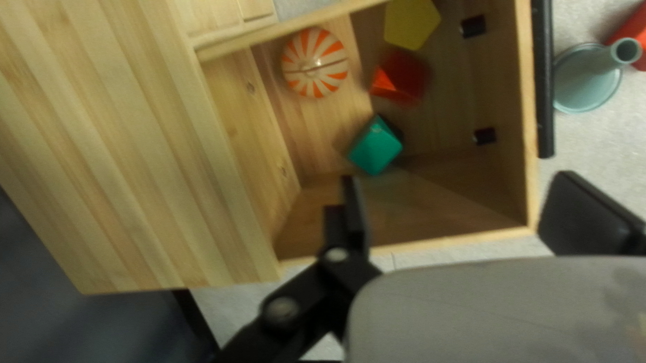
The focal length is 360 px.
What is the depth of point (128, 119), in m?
0.214
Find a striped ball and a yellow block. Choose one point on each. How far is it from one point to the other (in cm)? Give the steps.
Striped ball: at (314, 63), depth ≈ 28.2 cm
Yellow block: at (412, 23), depth ≈ 27.3 cm
Difference in the image plane ≈ 7.9 cm
Depth difference = 28.2 - 27.3 = 0.9 cm
Distance = √(difference in the image plane² + depth difference²) = √(7.9² + 0.9²) = 8.0 cm
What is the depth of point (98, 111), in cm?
21.5
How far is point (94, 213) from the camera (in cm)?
25.9
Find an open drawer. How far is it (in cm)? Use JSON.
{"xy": [464, 209], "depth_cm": 24.4}
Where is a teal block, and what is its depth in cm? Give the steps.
Position in the image: (375, 146)
Edges: (358, 166), (391, 129)
Size in pixels = √((391 - 358)² + (166 - 129)²) = 50 px
True size ≈ 4.5 cm
Distance from the camera = focal length · true size / size in pixels = 360 · 4.5 / 50 = 32.4 cm
